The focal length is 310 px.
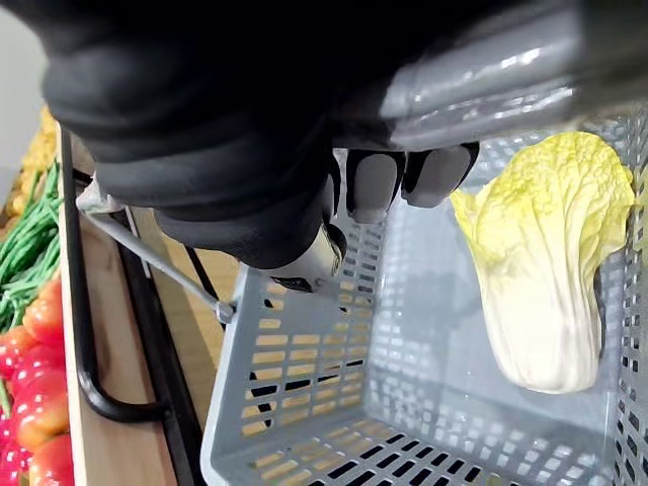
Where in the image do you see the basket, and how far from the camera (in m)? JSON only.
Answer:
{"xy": [304, 404], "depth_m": 0.288}

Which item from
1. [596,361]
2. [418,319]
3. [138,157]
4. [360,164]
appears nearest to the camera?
[138,157]

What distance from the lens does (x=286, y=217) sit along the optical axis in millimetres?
69

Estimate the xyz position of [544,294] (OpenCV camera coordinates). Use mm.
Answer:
(165, 29, 220)

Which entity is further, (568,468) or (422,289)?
(422,289)

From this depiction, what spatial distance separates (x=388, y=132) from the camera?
66 millimetres

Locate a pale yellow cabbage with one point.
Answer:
(548,263)

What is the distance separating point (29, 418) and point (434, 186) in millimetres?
422

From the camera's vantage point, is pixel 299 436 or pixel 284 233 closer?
pixel 284 233

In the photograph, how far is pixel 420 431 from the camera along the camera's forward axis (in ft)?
0.970

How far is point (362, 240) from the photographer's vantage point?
0.326 metres

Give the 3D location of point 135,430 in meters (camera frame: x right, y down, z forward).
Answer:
(-0.180, 0.176, 0.302)

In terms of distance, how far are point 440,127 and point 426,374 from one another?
0.299 metres

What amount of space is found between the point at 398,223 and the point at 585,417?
0.735 feet

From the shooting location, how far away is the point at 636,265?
19.7cm

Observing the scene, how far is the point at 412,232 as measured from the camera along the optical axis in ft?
1.088

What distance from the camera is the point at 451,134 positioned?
0.062 m

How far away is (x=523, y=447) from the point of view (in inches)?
9.54
